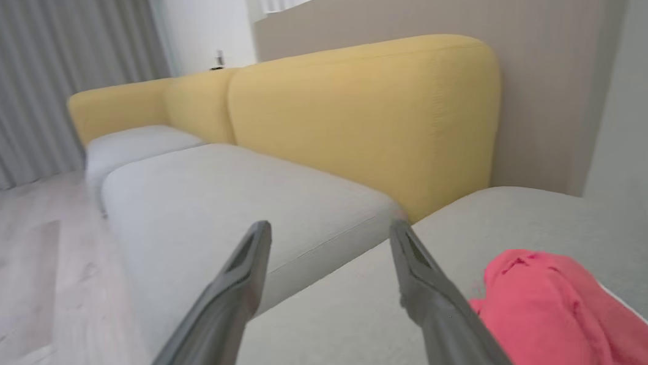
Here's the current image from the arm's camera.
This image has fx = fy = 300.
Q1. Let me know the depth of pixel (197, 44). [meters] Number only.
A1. 2.362

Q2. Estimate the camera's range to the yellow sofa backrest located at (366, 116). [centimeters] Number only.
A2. 78.0

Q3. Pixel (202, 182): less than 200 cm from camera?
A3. yes

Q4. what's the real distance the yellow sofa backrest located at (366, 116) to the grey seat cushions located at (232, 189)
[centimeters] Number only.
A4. 40.1

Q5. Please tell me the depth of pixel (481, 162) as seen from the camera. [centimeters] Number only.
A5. 78.5

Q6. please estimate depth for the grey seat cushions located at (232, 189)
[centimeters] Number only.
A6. 80.0

